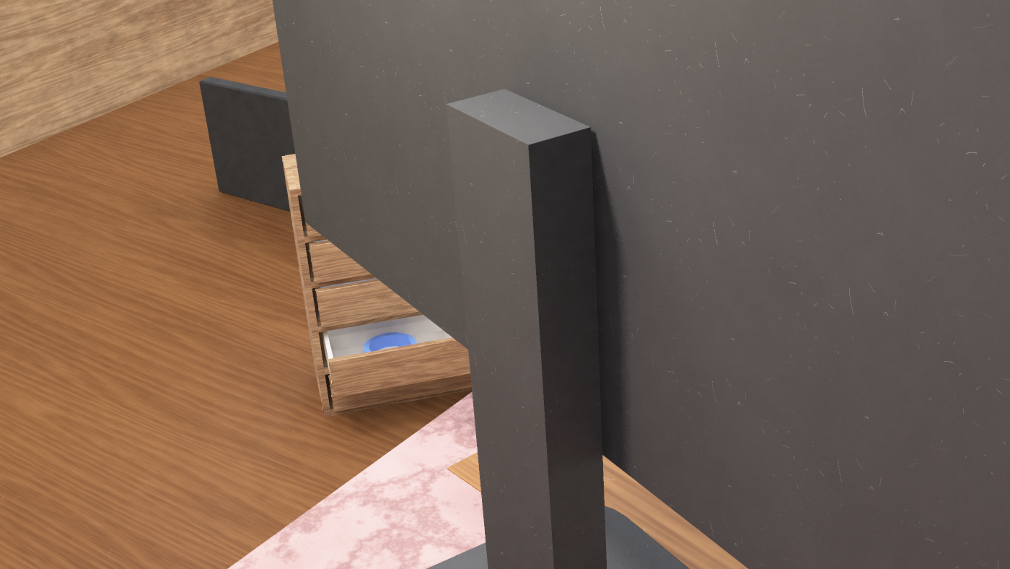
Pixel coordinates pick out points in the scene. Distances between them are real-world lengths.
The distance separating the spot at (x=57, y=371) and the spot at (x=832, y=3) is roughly 245.9 centimeters.
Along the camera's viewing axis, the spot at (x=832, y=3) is 31.7 centimeters out.
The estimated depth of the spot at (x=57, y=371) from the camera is 255.5 centimeters.
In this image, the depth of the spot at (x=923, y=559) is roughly 34.8 centimeters.
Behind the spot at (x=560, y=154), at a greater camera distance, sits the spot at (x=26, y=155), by 329.9 centimeters.
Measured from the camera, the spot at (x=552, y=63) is 43.8 centimeters away.
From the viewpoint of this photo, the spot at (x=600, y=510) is 49.6 centimeters away.
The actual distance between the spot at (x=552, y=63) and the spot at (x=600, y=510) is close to 17.6 centimeters.
